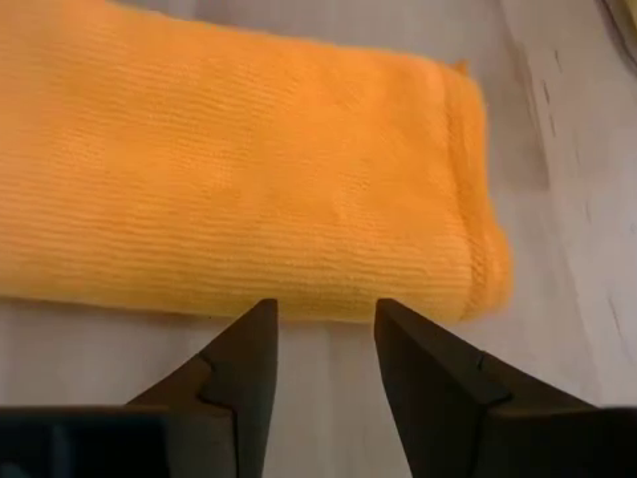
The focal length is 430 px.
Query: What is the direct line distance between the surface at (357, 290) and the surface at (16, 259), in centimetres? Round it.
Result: 9 cm
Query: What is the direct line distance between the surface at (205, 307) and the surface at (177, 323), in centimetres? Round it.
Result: 2 cm
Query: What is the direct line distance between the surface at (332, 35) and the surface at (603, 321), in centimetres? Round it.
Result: 15 cm
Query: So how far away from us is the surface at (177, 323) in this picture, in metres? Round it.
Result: 0.13 m
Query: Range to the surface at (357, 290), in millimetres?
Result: 122 mm
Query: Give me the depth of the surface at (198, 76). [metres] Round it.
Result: 0.12 m
